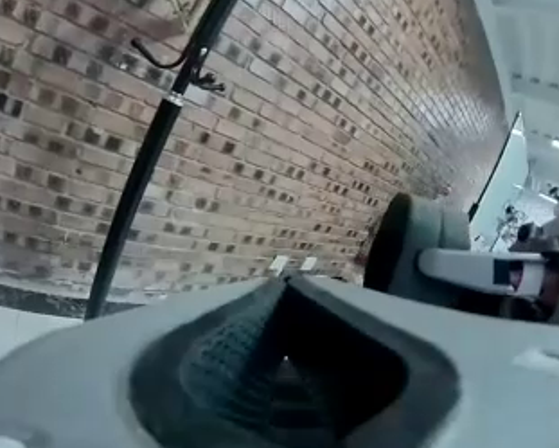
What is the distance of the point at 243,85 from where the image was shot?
82.4 centimetres

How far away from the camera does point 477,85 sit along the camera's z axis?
1.764 meters

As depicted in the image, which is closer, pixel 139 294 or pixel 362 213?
pixel 139 294

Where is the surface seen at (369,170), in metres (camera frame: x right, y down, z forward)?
(0.510, -0.292, 1.464)

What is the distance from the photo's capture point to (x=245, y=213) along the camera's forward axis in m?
1.148

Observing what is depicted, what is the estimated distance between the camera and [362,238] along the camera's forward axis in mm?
1826

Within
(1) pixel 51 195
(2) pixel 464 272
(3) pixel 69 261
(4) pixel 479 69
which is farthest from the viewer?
(4) pixel 479 69

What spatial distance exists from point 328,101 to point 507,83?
2803 mm

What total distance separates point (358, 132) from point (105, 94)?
1094 mm

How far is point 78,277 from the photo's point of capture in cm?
90.9

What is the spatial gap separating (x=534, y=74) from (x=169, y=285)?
13.182 feet

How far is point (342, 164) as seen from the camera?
131.6cm

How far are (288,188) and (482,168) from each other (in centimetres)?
297.9

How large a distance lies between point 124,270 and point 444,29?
6.894ft

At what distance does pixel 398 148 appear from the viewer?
4.978ft

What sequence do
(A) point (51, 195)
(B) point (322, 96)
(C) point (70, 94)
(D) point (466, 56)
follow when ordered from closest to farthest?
1. (C) point (70, 94)
2. (A) point (51, 195)
3. (B) point (322, 96)
4. (D) point (466, 56)

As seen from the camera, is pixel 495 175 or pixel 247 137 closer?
pixel 247 137

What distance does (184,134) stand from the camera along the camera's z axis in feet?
2.697

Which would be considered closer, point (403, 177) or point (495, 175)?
point (495, 175)

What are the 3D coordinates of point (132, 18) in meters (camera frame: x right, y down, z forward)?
(-0.414, -0.529, 0.543)

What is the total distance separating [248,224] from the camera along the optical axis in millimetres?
1193

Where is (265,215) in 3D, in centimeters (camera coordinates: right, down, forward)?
(-6.4, -3.8, 121.8)

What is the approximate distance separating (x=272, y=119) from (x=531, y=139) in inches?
189.23
